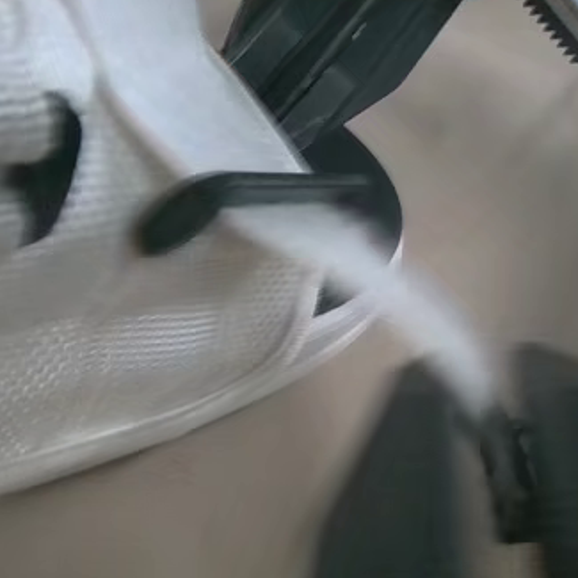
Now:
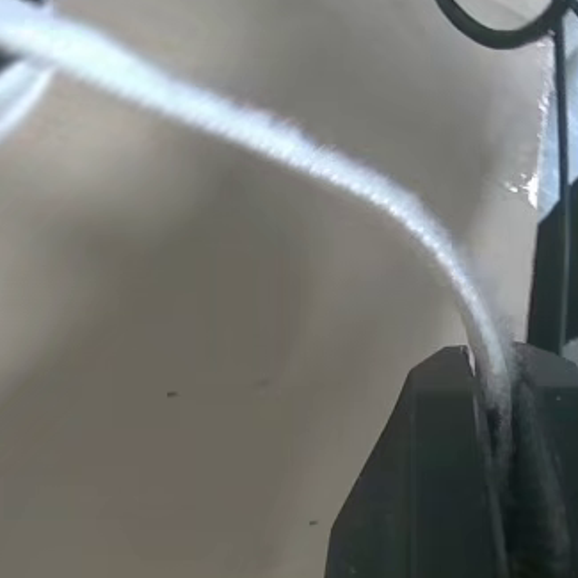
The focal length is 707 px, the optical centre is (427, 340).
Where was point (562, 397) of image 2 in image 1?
on the gripper
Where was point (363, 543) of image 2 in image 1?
on the gripper
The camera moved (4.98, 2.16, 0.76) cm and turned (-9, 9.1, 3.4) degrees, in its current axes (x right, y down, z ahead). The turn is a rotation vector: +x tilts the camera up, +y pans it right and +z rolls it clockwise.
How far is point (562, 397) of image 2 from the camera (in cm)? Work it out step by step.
Match in image 1: it moves with the camera, so can't triangulate
Depth by eye ≈ 7.4 cm
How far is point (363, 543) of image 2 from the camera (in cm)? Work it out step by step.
Match in image 1: it moves with the camera, so can't triangulate
Depth by eye ≈ 6.3 cm
